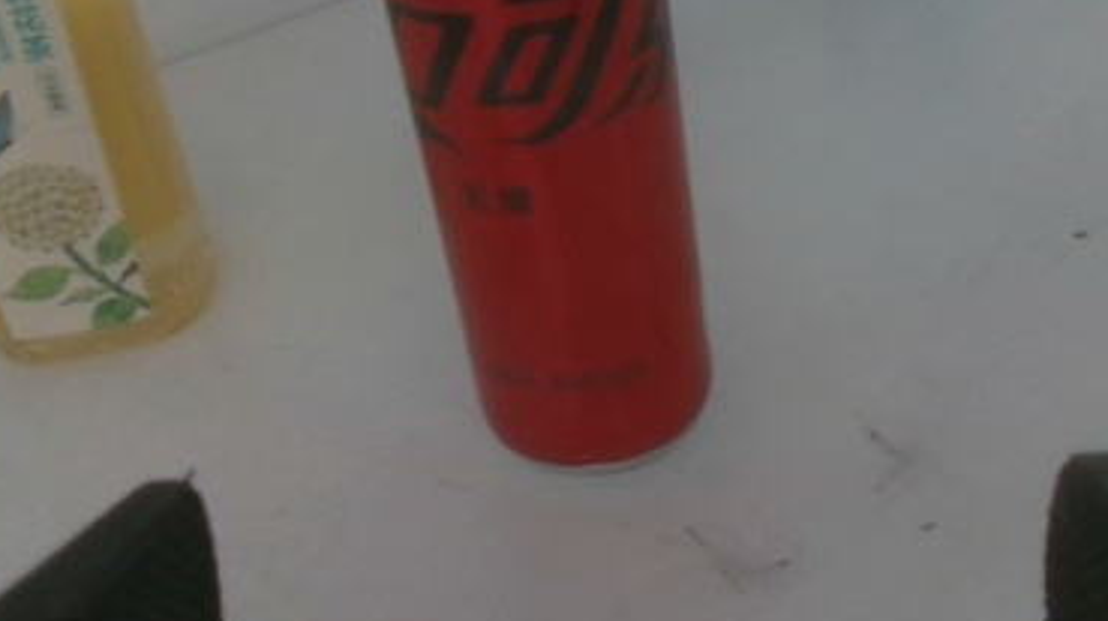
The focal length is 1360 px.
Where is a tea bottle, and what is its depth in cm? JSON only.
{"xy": [1, 40], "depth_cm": 32.3}
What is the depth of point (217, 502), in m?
0.32
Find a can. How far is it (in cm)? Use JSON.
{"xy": [535, 118], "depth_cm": 25.5}
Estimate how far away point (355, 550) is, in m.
0.30
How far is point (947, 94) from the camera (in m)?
0.45
